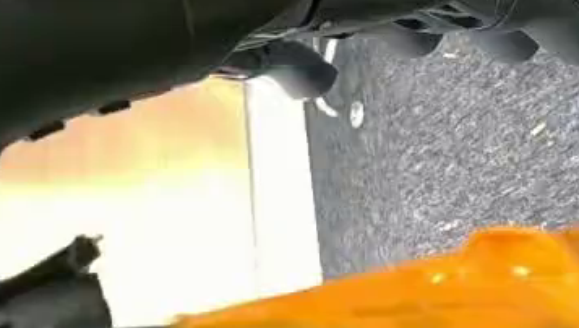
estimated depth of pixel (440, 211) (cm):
93.9
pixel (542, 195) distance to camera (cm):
75.2
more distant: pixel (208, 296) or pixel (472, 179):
pixel (208, 296)
